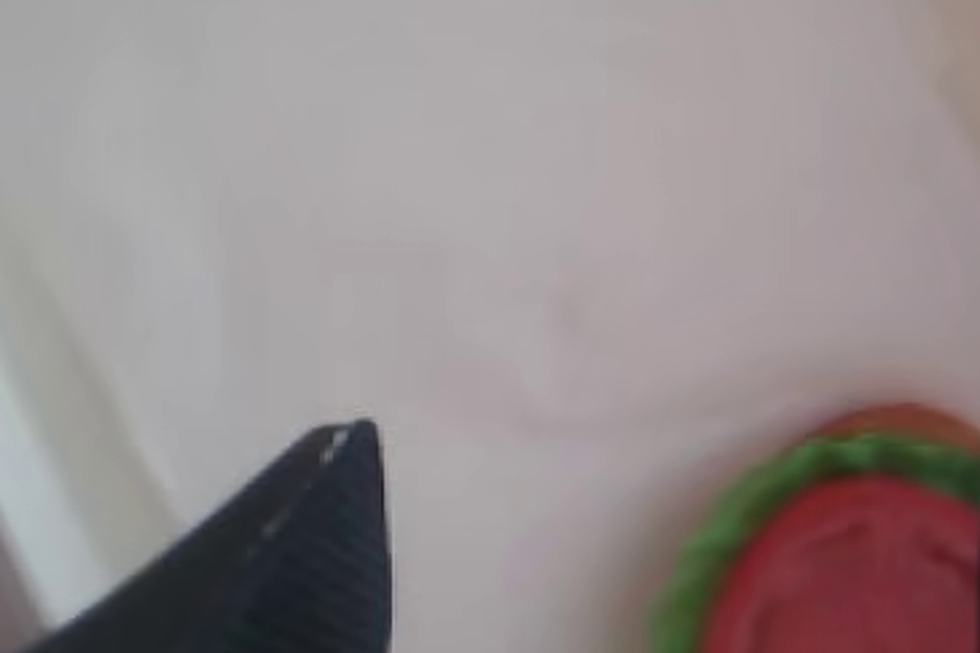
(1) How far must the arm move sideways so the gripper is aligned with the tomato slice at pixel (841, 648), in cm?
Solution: Should be 3.4cm right.
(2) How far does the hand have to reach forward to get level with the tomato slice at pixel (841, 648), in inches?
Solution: Close to 4.6in.
